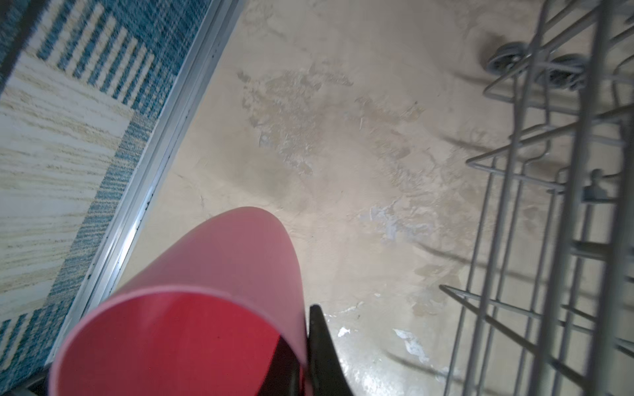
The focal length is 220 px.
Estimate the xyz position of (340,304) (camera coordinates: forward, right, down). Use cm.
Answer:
(23.8, 3.9, 11.4)

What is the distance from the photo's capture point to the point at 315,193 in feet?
0.816

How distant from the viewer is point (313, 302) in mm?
241

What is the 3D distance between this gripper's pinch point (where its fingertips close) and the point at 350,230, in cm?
15.8

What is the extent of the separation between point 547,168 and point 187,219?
0.395 metres

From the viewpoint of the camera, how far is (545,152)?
230mm

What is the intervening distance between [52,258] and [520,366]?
0.523 meters

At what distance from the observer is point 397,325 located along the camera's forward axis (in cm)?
23.2

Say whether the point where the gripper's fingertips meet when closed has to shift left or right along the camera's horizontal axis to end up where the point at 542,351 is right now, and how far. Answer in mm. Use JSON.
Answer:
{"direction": "right", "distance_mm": 107}

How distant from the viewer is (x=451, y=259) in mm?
232

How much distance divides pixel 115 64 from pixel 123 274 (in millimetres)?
223

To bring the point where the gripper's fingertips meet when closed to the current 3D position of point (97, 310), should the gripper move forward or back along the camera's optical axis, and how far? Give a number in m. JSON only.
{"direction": "back", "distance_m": 0.032}

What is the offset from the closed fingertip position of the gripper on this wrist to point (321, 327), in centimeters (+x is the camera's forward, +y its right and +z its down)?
(-1.8, 0.7, -0.7)

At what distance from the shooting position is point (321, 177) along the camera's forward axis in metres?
0.250

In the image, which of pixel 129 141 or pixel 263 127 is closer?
pixel 263 127

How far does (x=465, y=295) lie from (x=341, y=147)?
19.5 centimetres

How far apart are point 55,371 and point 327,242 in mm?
205

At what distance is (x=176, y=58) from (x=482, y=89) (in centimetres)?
39.1

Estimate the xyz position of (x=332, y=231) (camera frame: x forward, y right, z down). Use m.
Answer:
(0.244, 0.031, 0.041)

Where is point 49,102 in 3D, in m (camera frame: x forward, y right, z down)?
(0.203, -0.235, -0.076)

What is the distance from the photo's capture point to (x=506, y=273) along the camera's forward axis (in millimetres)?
227

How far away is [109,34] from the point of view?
22.6 cm

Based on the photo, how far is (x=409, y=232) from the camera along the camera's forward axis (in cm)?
23.8

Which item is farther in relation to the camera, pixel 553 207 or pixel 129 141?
pixel 129 141

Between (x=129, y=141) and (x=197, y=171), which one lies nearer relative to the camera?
(x=197, y=171)
